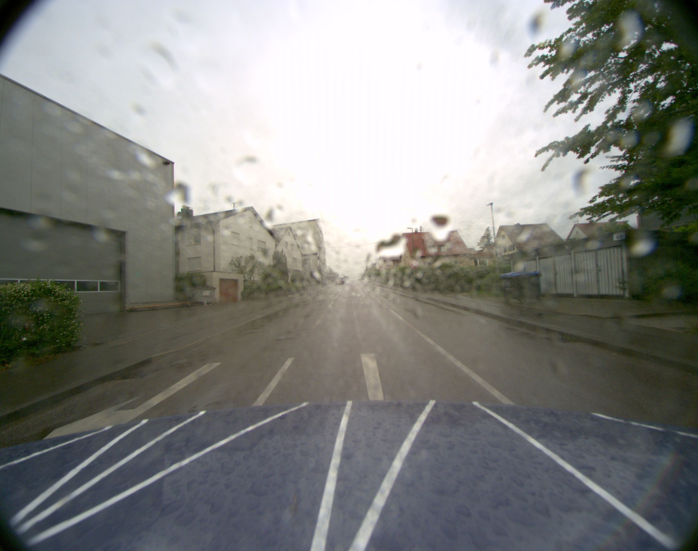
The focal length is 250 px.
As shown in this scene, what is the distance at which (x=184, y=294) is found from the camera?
60.7 ft

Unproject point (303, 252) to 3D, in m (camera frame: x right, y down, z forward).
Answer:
(-10.03, -5.41, 52.00)

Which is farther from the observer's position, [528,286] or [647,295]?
[528,286]

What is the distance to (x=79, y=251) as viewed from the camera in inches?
527

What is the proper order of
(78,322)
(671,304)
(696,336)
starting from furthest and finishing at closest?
1. (671,304)
2. (78,322)
3. (696,336)

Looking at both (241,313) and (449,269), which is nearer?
(241,313)

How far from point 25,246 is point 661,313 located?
968 inches

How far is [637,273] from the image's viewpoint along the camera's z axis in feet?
25.7

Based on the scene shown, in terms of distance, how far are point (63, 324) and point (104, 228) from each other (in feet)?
40.8

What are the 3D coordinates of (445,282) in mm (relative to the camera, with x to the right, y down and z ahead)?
(8452, 339, 21735)

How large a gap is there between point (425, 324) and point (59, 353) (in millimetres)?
9316

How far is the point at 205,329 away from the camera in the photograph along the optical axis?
28.9ft

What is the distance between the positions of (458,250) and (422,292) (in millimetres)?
26242

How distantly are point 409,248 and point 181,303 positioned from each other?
35636mm

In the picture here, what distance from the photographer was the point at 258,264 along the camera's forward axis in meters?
26.0

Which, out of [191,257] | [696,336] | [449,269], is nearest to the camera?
[696,336]

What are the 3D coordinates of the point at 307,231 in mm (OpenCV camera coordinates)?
(-10553, -11436, 59977)

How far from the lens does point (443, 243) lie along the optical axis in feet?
143

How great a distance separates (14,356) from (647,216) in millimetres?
16082

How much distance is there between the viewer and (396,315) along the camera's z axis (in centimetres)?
1017

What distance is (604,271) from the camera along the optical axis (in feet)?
28.2

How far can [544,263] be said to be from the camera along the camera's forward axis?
36.6ft

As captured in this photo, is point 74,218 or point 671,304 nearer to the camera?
point 671,304
